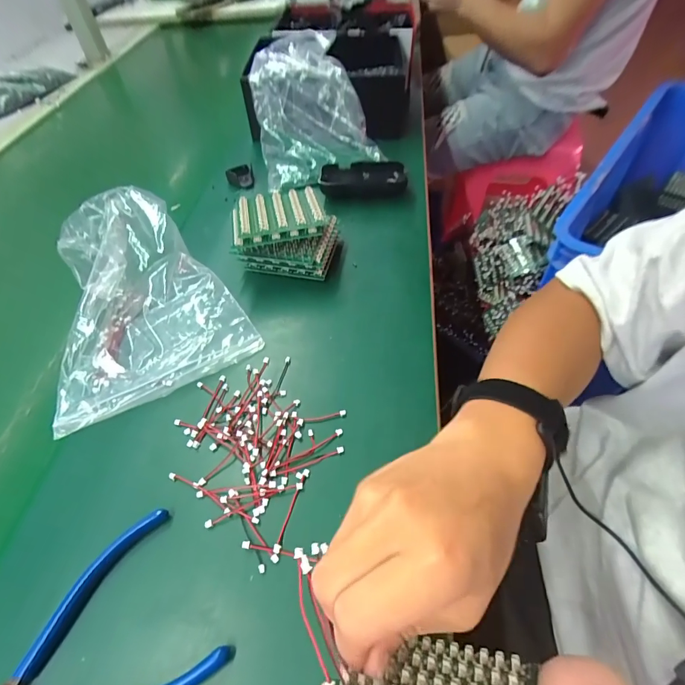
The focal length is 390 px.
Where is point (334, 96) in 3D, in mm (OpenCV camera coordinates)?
(-10, -338, 538)

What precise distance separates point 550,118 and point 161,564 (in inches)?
50.15

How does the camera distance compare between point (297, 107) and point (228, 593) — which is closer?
point (228, 593)

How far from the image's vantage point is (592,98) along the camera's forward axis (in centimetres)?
102.8

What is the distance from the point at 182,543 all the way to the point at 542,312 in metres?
0.32

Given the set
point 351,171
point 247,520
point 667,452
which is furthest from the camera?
point 351,171

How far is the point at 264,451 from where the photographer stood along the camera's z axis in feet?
0.99

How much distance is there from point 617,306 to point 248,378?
0.960 ft

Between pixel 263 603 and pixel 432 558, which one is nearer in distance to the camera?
pixel 432 558

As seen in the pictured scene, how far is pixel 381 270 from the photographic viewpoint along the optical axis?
43.3 centimetres

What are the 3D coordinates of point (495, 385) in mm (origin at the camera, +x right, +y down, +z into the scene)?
(100, 28, 255)

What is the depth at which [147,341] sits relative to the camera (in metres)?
0.36

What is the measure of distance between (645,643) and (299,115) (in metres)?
0.66

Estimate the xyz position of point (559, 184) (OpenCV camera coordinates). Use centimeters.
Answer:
(40.8, -29.6, 73.4)

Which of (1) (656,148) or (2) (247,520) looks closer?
(2) (247,520)

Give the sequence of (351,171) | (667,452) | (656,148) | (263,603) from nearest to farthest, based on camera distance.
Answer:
(263,603) → (667,452) → (351,171) → (656,148)

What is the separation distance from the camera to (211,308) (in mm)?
397

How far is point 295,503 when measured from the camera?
279mm

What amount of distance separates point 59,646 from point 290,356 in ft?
0.80

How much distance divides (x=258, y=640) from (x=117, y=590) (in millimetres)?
98

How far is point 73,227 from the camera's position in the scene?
39.0 cm

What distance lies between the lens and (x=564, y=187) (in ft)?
2.42

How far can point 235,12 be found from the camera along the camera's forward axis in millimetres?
1308
